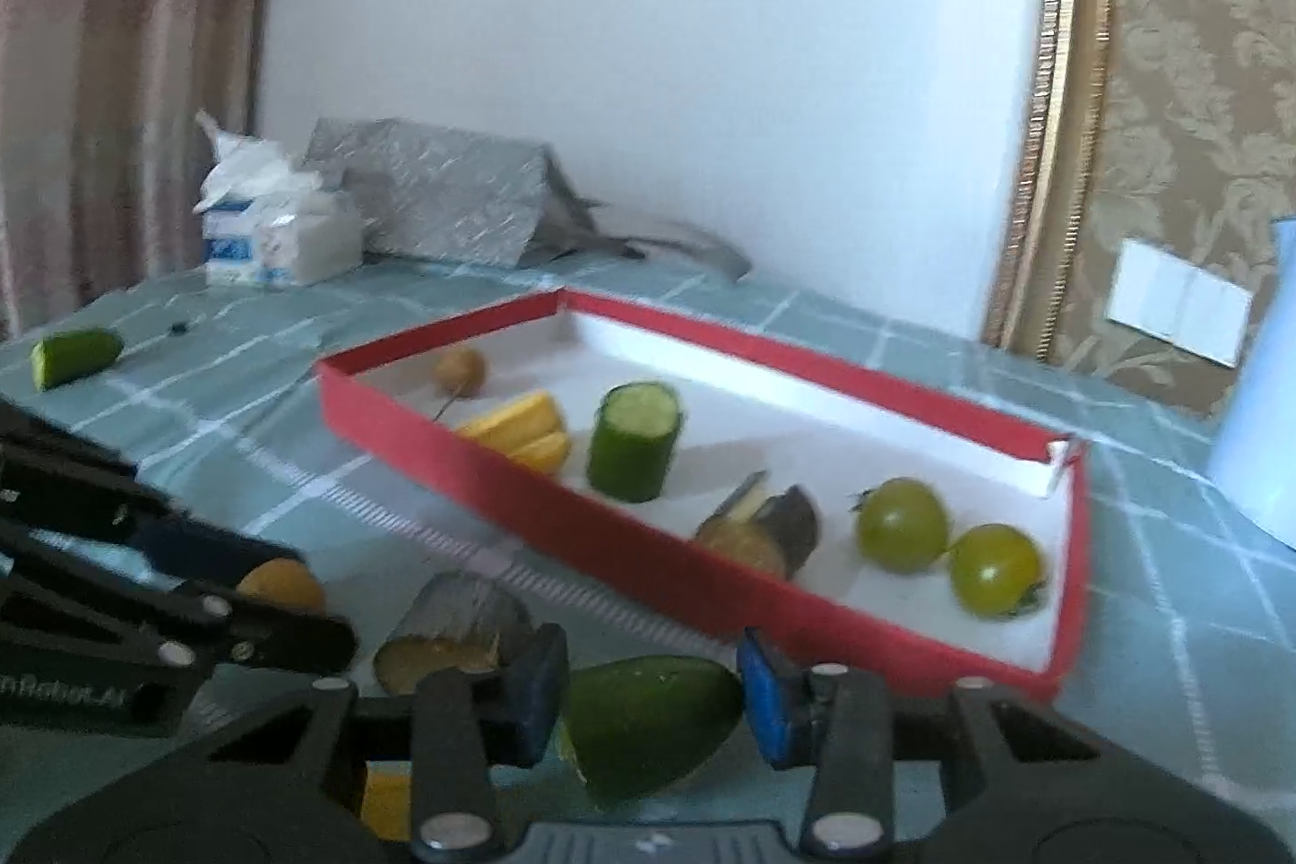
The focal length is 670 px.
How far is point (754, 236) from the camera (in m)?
0.774
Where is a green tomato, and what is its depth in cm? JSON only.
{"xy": [902, 525], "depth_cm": 22.7}
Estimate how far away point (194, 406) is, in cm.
29.9
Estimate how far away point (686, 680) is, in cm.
12.2
